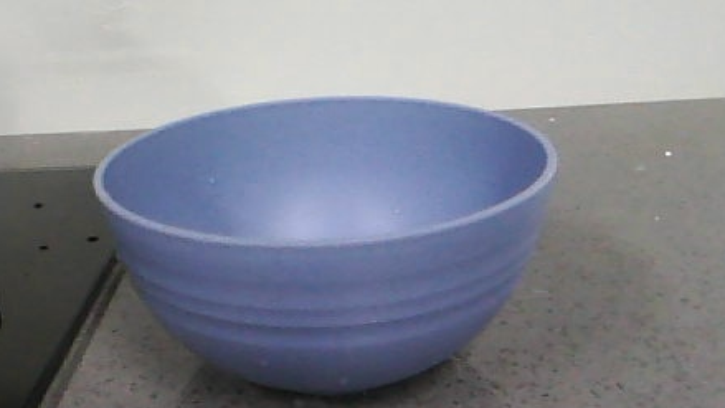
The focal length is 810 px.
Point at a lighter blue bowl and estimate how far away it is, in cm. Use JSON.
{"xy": [326, 245], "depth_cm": 20.1}
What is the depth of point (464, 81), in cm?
58.4
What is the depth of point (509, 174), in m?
0.279
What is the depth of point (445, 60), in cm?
57.8
